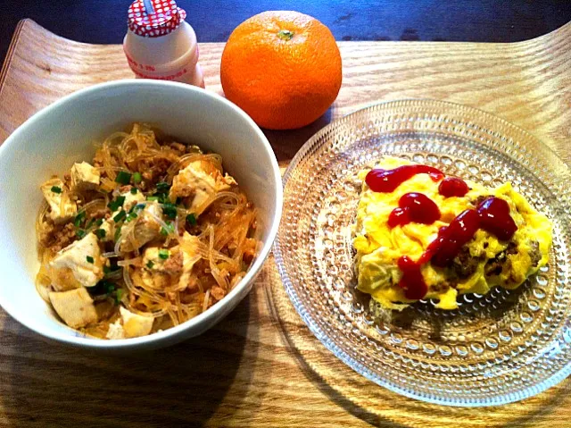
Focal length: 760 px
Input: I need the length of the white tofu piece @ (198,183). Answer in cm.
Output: Measured end to end, the white tofu piece @ (198,183) is approximately 3 cm.
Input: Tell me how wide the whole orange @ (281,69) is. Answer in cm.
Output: In reality, the whole orange @ (281,69) is 7 cm wide.
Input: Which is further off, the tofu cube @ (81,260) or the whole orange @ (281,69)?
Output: Between the whole orange @ (281,69) and the tofu cube @ (81,260), the one that lies farther from the camera is the whole orange.
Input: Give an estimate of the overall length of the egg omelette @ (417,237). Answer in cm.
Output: The estimate for the length of the egg omelette @ (417,237) is 11 cm.
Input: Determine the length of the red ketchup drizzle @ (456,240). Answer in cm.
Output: A ruler laid along the red ketchup drizzle @ (456,240) would read about 7 cm.
